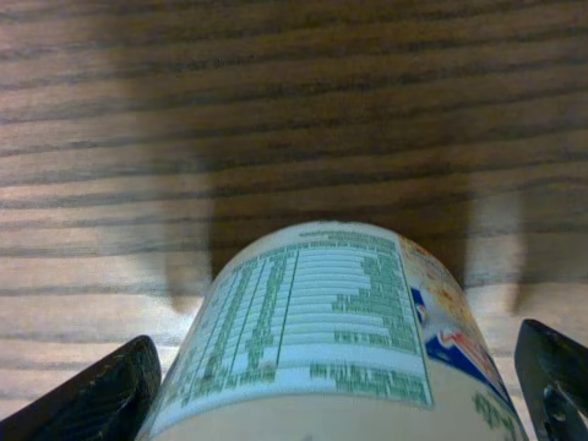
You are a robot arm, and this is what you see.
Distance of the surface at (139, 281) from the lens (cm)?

Around 10.8 centimeters

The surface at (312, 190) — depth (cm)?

Around 9.2 centimeters

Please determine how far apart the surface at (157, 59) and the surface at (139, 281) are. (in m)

Around 0.057 meters

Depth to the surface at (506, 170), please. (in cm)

Around 8.4 centimeters

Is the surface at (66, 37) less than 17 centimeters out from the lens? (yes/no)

Yes

